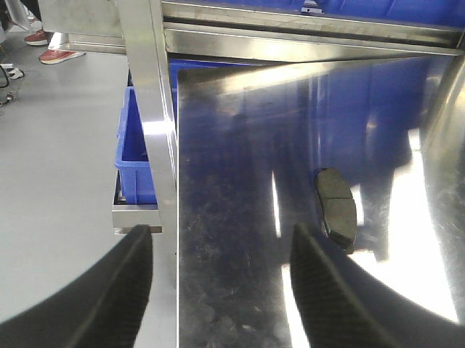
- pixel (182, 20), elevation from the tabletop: 66 millimeters
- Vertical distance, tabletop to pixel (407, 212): 0 millimeters
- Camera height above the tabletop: 307 millimeters
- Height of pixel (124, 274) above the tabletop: 227 millimeters
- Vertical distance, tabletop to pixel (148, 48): 48 millimeters
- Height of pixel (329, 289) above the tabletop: 229 millimeters
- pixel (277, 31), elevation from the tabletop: 38 millimeters
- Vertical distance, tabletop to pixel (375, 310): 239 millimeters
